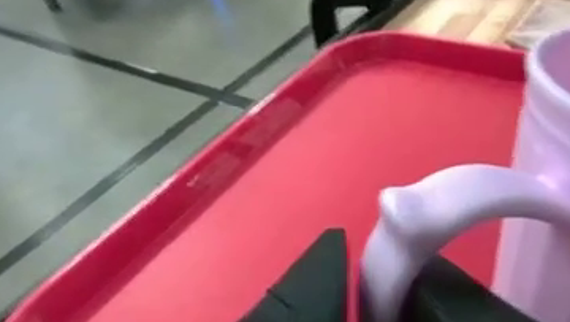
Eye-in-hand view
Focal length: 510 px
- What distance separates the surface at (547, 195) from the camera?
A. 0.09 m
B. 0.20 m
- A. 0.09 m
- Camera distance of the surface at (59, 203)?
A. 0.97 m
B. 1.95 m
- B. 1.95 m
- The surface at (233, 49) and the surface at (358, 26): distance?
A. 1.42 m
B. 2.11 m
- B. 2.11 m
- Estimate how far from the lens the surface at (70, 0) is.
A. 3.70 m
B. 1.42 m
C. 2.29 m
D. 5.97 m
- A. 3.70 m
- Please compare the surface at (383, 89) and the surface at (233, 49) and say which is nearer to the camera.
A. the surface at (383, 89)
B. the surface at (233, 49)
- A. the surface at (383, 89)
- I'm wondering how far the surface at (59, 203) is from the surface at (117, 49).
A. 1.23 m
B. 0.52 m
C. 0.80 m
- A. 1.23 m
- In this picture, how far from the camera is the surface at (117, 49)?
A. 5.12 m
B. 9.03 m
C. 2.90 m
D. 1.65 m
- C. 2.90 m
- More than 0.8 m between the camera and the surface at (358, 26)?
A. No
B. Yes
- A. No
